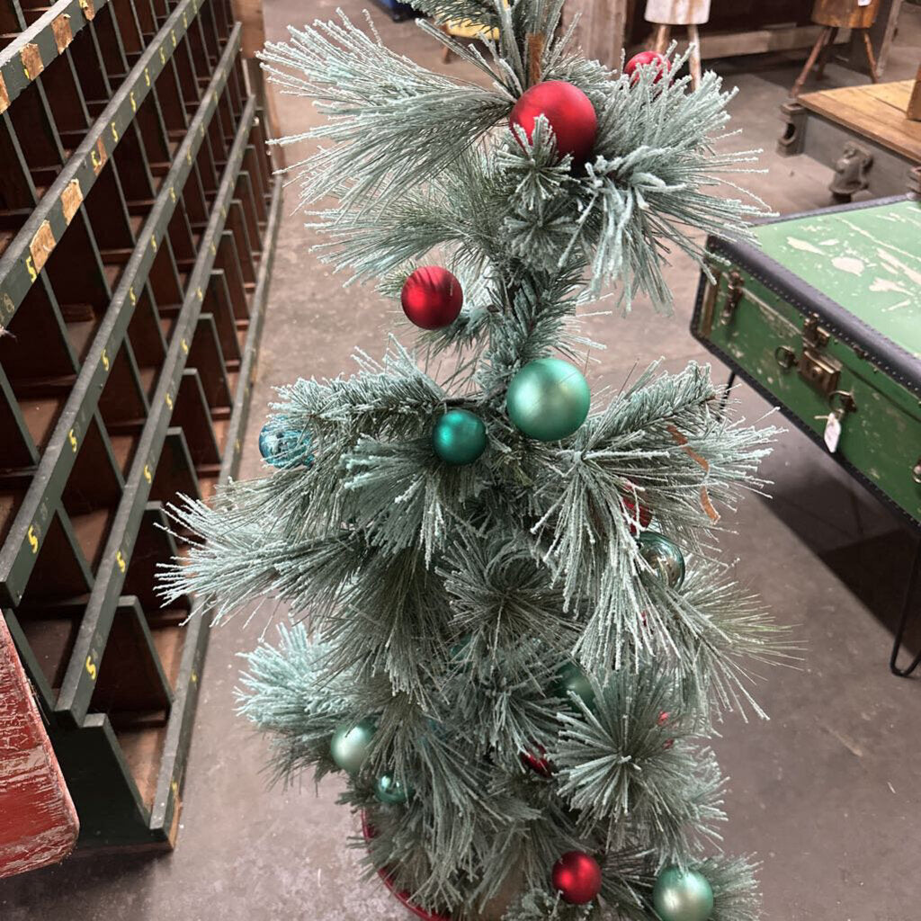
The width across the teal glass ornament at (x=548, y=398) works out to 8cm.
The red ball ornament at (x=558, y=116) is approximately 7cm in width.
